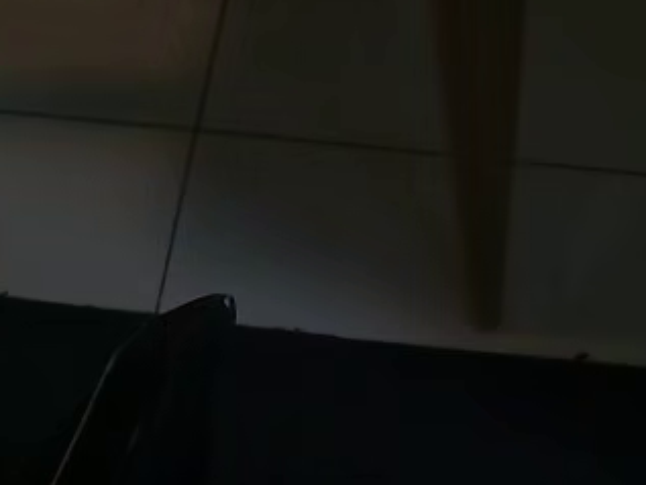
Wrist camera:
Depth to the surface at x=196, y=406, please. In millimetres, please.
About 96 millimetres.
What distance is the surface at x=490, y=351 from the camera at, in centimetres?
About 59.6 centimetres.
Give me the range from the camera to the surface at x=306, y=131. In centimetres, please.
About 68.6 centimetres.
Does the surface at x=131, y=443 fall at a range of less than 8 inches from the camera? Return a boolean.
True
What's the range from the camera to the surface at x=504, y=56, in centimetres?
About 31.4 centimetres.
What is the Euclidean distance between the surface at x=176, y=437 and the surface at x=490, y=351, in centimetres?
About 52.7 centimetres.
